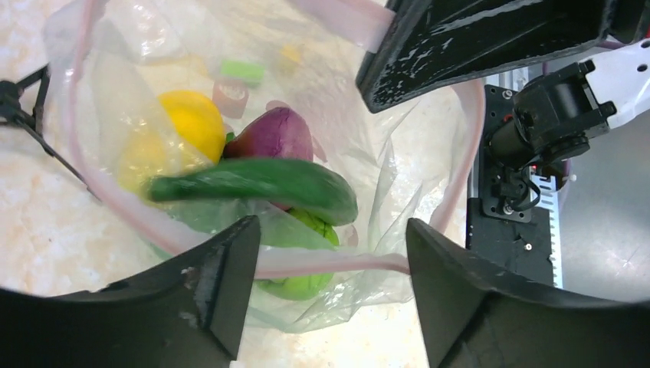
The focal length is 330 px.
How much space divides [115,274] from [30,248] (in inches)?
3.42

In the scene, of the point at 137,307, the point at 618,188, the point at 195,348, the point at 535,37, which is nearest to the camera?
the point at 137,307

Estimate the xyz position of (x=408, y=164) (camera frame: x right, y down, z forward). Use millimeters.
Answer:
(102, -26, 434)

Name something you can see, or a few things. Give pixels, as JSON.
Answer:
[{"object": "yellow citrus", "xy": [195, 119]}, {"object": "pink zipper strip", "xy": [337, 265]}, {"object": "dark green cucumber", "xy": [260, 184]}]

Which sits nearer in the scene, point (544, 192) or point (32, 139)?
point (32, 139)

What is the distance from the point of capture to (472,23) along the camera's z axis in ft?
0.356

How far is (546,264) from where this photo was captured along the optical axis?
42.0 centimetres

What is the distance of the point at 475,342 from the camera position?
2.97 inches

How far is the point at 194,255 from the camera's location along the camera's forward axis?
97mm

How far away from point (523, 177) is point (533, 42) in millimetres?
381

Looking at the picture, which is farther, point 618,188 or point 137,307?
point 618,188

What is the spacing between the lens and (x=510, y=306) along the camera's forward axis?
61mm

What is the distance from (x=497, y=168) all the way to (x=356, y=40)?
388 millimetres

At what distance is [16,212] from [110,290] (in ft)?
1.261

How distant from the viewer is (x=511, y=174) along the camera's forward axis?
1.436ft

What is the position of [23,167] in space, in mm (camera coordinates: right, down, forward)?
(-329, -18, 351)

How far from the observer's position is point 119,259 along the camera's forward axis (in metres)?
0.342

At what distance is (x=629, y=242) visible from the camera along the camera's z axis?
0.457 m
